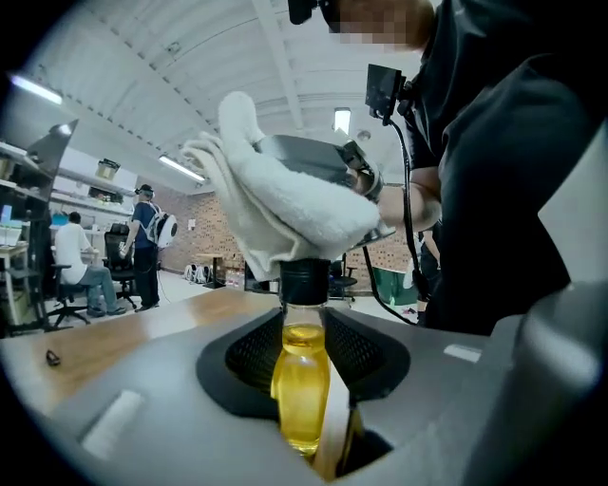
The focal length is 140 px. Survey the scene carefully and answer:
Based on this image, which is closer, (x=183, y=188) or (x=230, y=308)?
(x=230, y=308)

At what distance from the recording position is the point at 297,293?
0.08 m

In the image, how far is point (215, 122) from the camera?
1749 mm

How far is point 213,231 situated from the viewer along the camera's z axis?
3.42m

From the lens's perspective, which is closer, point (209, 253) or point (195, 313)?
point (195, 313)

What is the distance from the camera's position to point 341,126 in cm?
151.6

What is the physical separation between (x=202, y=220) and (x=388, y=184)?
482.7 centimetres

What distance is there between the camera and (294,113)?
1.57m

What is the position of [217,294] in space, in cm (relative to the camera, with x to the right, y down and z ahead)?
(-36.8, 23.3, 53.4)

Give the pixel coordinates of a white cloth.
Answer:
(285, 204)

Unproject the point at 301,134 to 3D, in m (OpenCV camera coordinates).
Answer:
(-0.037, -1.736, 2.040)

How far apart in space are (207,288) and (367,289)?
136.45 inches

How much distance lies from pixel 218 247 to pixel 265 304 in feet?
11.54

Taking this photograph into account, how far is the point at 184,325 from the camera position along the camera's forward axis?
27.1 cm

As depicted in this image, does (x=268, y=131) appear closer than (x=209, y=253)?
Yes

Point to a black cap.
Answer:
[305,280]

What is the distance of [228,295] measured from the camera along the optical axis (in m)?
0.55

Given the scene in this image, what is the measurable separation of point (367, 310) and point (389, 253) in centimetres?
134.5

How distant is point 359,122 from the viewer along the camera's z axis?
1.84 meters
